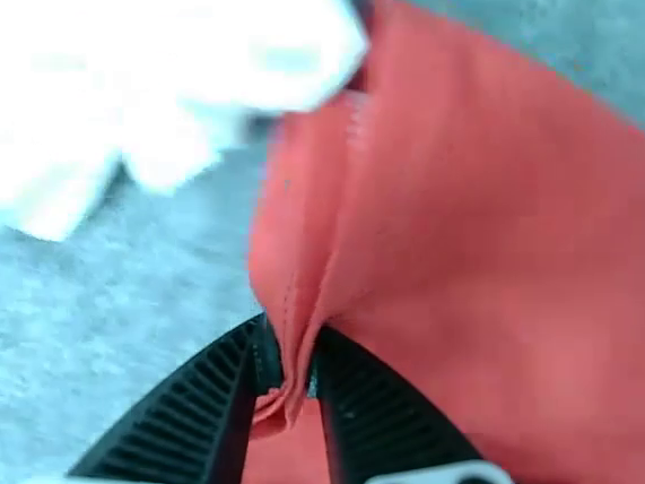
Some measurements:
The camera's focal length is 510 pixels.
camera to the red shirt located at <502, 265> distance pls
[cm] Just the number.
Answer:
13.0
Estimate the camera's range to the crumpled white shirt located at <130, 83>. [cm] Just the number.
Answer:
10.5
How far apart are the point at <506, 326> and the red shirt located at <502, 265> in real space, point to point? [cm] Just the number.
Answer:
1.9
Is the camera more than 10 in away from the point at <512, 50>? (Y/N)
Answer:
N
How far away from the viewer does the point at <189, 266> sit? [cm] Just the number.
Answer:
13.4
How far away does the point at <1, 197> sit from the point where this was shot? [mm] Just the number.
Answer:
115
